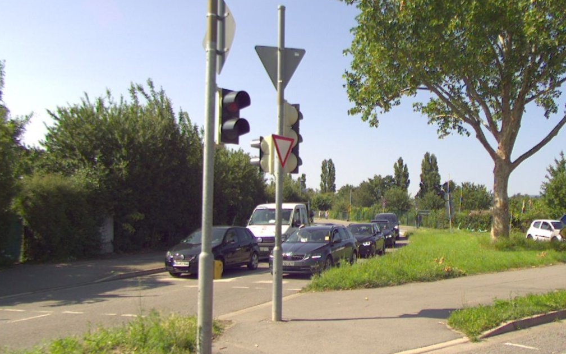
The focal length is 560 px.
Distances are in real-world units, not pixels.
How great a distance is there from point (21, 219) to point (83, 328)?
437 inches

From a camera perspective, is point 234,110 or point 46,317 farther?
point 46,317

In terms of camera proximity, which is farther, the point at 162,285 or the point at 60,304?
the point at 162,285

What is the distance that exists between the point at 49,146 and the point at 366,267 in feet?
49.8

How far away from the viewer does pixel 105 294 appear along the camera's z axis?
13075mm

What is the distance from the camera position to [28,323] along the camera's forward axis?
31.2 feet

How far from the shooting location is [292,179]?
65826 millimetres

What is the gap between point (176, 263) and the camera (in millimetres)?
16161

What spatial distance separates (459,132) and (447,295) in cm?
1855

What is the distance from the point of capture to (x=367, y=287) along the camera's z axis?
42.2ft

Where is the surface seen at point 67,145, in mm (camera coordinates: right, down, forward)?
(-8084, -1100, 21727)

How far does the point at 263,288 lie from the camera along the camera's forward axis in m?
13.3

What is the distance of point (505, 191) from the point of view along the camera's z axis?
21.9 m

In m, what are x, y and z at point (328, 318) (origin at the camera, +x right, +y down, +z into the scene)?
(0.76, 2.26, 9.05)

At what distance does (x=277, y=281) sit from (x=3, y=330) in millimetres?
7327

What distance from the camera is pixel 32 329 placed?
28.8 ft

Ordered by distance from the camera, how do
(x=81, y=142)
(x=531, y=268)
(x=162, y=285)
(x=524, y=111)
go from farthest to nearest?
(x=524, y=111)
(x=81, y=142)
(x=531, y=268)
(x=162, y=285)

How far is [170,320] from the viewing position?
809 centimetres

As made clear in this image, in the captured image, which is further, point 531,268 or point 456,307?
point 531,268

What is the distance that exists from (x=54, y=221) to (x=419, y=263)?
486 inches

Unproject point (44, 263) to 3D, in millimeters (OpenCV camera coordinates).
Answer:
(-7600, 2700, 18119)

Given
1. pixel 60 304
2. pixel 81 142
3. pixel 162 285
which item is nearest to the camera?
pixel 60 304

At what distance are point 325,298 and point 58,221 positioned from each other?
11.6 metres
